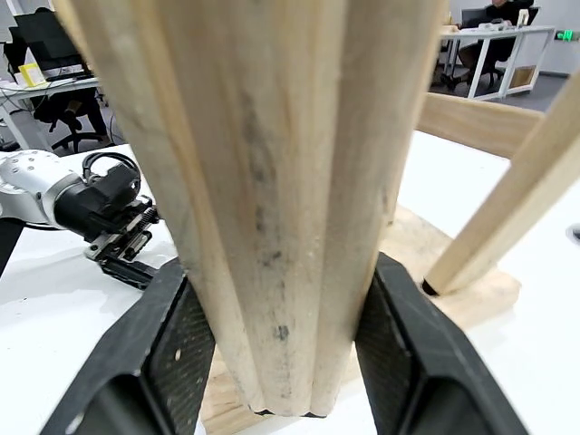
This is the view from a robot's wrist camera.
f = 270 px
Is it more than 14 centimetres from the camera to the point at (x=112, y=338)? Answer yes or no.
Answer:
no
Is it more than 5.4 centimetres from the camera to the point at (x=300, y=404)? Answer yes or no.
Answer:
yes
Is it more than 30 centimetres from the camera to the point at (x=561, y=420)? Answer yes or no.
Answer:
no
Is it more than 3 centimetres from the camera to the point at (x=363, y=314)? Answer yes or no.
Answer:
yes
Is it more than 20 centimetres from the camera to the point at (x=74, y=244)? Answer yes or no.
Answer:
yes
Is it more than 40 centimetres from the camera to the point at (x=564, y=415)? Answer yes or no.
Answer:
no
